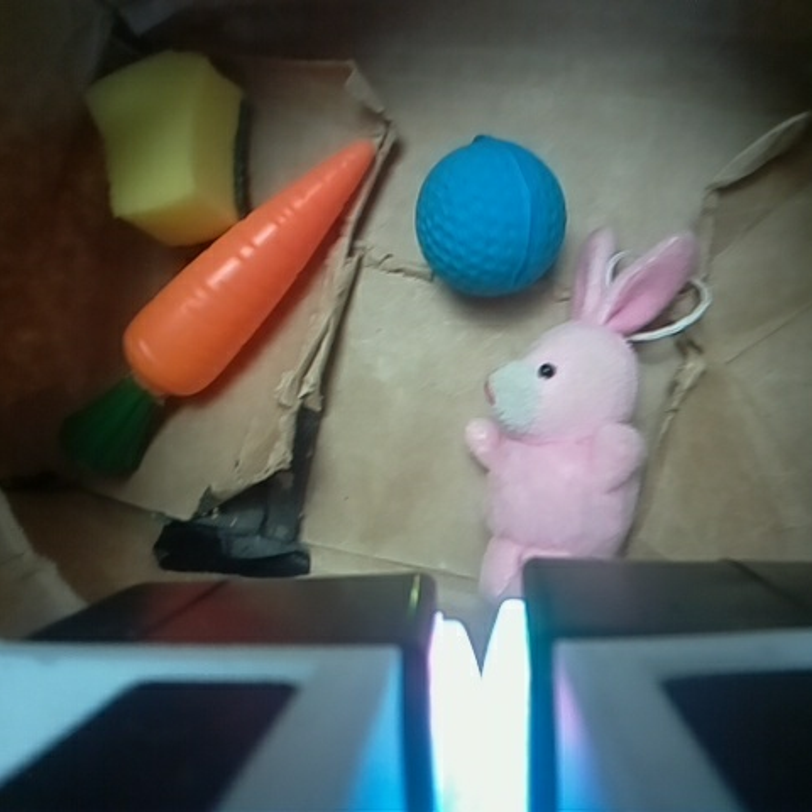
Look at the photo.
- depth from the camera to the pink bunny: 139 millimetres
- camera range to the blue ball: 137 millimetres
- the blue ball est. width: 39 millimetres
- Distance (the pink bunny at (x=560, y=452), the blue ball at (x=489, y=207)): 63 millimetres
